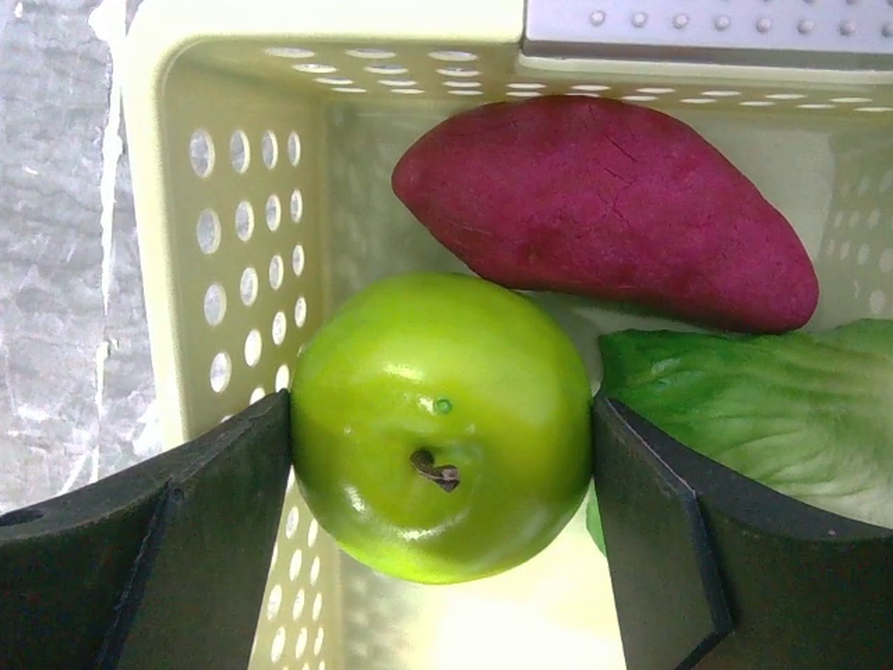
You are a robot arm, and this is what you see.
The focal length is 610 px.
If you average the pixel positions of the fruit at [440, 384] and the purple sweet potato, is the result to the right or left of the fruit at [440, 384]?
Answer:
right
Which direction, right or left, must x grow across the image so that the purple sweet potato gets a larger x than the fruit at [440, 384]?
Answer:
right
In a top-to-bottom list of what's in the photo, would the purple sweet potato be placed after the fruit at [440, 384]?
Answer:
no
